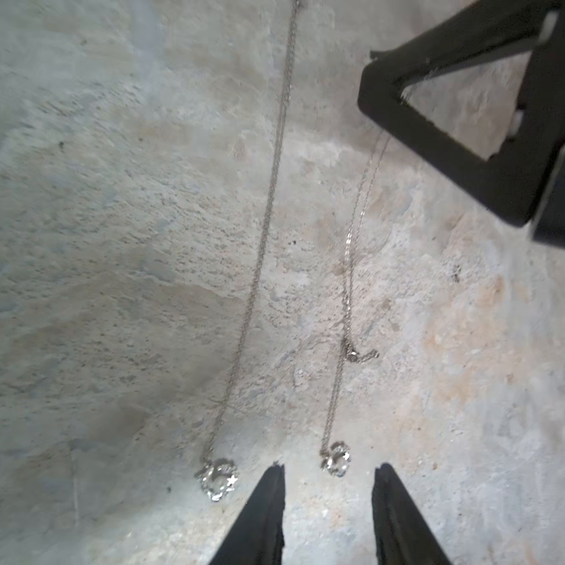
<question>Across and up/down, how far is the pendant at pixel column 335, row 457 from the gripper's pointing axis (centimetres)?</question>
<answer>right 0.3 cm, down 4.5 cm</answer>
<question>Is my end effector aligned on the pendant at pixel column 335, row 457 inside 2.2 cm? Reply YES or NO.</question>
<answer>NO</answer>
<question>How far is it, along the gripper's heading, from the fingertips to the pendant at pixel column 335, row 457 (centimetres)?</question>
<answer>about 4.1 cm</answer>
